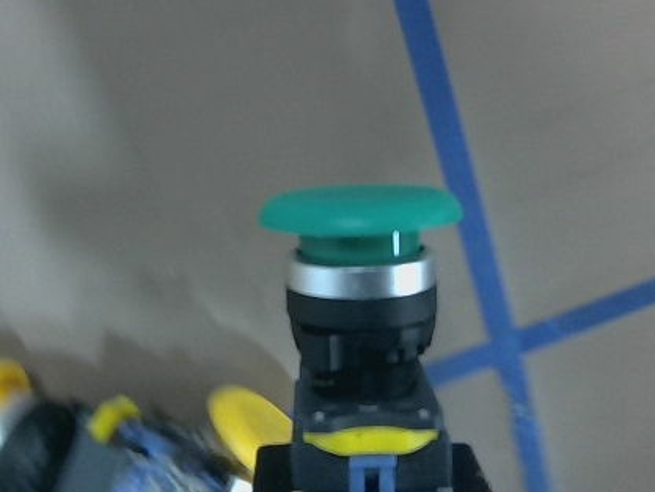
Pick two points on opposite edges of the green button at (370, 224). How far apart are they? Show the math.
True size ≈ 3.4 cm
Edges: (272, 228), (454, 222)
Apparent size = √((454 − 272)² + (228 − 222)²) = 182 px
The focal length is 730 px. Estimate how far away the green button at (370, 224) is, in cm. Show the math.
Depth = focal length × true size / apparent size = 730 × 3.4 / 182 = 13.6 cm
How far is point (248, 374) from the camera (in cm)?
23.4
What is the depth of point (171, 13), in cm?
20.3
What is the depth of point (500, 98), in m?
0.225
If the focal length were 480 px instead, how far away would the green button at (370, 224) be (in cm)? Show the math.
Depth = focal length × true size / apparent size = 480 × 3.4 / 182 = 9.0 cm
